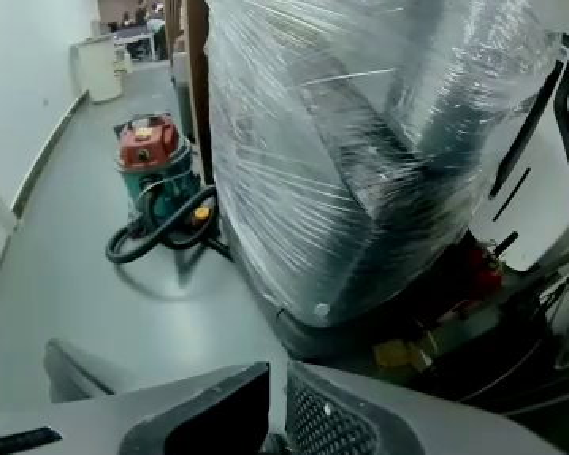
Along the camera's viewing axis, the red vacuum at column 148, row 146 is 0.754 m out.
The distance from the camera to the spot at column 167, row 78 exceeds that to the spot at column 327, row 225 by 2.546 m.
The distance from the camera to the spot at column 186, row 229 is 0.945 m.
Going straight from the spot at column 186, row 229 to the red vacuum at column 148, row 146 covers 0.358 m.
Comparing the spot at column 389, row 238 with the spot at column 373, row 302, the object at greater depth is the spot at column 373, row 302.
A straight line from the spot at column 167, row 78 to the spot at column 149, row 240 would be 3.332 m long.
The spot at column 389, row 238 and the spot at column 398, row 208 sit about 0.054 m from each other.
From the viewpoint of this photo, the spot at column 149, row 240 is 0.690 m away.
